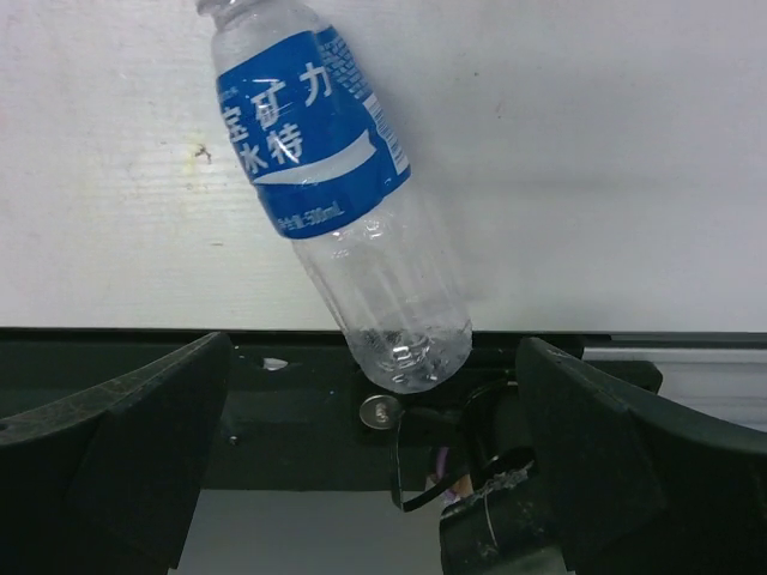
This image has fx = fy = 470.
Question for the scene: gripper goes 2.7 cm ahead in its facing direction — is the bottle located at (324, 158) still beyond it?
yes
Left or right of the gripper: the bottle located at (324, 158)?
left
